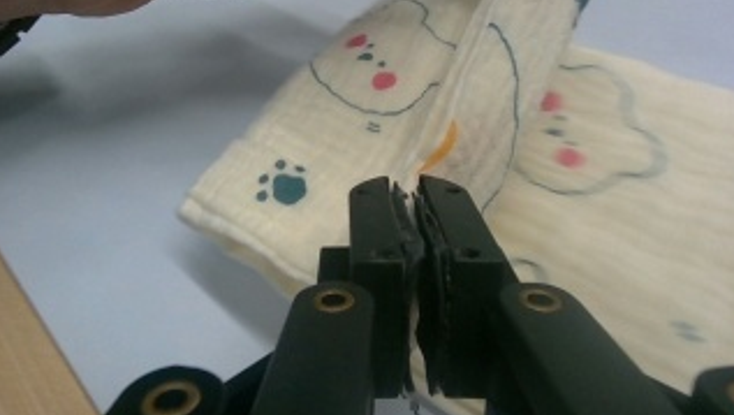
### How far away does the surface at (x=341, y=107) sit from the point where this was shot in centimeters? Digits only.
17.6

### what depth is the surface at (x=244, y=339) at
[centimeters] Digits only.
15.2

### How far is the surface at (x=225, y=286) from where the picture was taken in centimeters? Digits only.
16.3

### The surface at (x=327, y=200) and the surface at (x=339, y=316): which is further from the camera?
surface at (x=327, y=200)

### please estimate depth for the surface at (x=637, y=45)
[centimeters] Digits only.
20.2

### What's the range from the camera to the surface at (x=179, y=133) in centimeters? Digits only.
20.5

